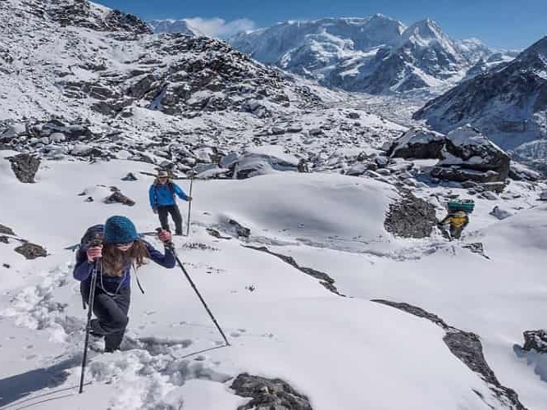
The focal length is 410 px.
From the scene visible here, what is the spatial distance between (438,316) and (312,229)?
8.36 m

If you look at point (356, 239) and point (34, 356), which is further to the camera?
point (356, 239)

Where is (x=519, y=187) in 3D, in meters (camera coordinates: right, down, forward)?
(20.44, -1.47, 35.79)

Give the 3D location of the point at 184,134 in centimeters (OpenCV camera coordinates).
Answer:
(-1391, -1087, 6212)

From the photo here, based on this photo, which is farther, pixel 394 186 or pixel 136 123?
pixel 136 123

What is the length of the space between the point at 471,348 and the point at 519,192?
31.6 m

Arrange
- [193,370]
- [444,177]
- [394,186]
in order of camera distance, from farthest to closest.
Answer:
[444,177]
[394,186]
[193,370]

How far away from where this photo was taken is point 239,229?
17282 mm

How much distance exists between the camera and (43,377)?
4666 millimetres

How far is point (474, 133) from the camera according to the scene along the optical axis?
3596 cm

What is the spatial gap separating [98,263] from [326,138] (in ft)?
198

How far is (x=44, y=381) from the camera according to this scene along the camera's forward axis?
456 cm

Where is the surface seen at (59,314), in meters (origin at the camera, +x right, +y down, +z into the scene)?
(-3.60, 1.84, 6.57)

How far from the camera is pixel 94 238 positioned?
4.77 meters

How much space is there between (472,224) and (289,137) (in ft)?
139

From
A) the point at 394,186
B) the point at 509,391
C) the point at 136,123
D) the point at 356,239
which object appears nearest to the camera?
the point at 509,391

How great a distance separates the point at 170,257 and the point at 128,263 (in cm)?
66

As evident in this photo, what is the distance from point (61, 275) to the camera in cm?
854

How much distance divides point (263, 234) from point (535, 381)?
438 inches

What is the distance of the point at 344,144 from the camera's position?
58.2 metres

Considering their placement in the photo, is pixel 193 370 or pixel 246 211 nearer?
pixel 193 370

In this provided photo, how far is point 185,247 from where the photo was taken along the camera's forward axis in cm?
1099

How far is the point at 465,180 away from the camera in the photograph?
33.5 metres
